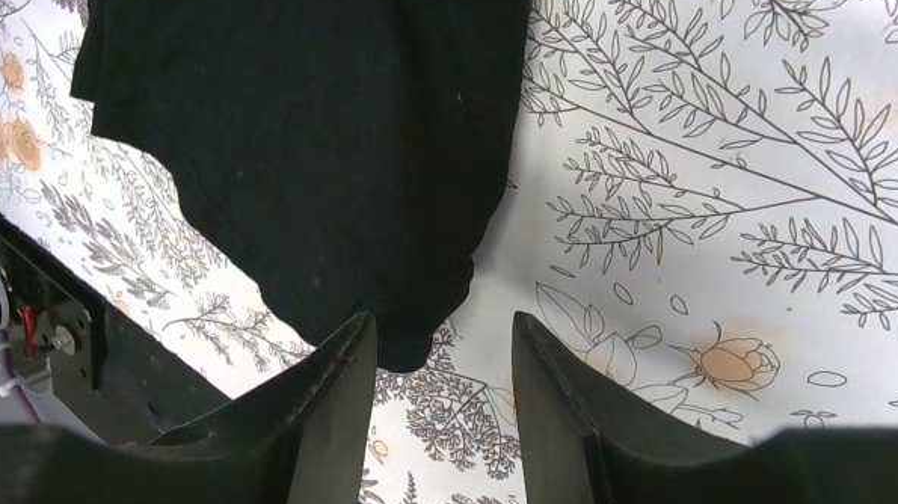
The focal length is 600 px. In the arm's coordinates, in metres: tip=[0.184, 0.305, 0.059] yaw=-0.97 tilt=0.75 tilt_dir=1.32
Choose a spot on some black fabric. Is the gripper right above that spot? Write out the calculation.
Black fabric: pixel (305, 44)
Spot straight below the gripper: (520, 271)
Offset right in the picture: about -0.067 m
Offset up in the picture: about 0.067 m
Picture right, in the arm's axes = (cos(yaw), sin(yaw)) = (cos(-0.97), sin(-0.97)) = (0.565, -0.825)
Picture up, in the arm's axes = (-sin(yaw), cos(yaw)) = (0.825, 0.565)
Move = offset right * picture right + offset up * picture up = -0.067 * (0.565, -0.825) + 0.067 * (0.825, 0.565) = (0.017, 0.093) m
Goal = tip + move = (0.184, 0.305) + (0.017, 0.093) = (0.201, 0.398) m
Distance to move = sqrt(0.017^2 + 0.093^2) = 0.095 m
Lined up (within 0.02 m)? 0.095 >= 0.02, so no
